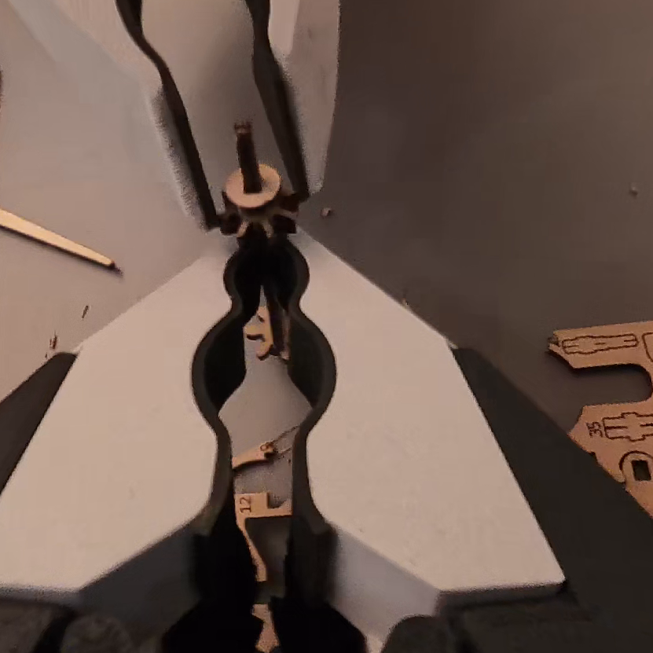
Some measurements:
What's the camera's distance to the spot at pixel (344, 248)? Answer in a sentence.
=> The depth at the spot at pixel (344, 248) is 0.184 m.
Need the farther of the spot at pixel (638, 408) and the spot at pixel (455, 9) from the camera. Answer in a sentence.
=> Checking the spot at pixel (638, 408) against the spot at pixel (455, 9), the farther from the camera turns out to be the spot at pixel (455, 9).
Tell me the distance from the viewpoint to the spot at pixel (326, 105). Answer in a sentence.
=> The spot at pixel (326, 105) lies at roughly 0.113 m from the camera.
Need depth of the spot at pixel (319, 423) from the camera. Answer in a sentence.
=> The spot at pixel (319, 423) lies at roughly 0.084 m from the camera.
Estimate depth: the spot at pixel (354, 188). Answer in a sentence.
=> The distance from the camera to the spot at pixel (354, 188) is 0.192 m.
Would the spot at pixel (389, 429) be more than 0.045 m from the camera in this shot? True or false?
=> True
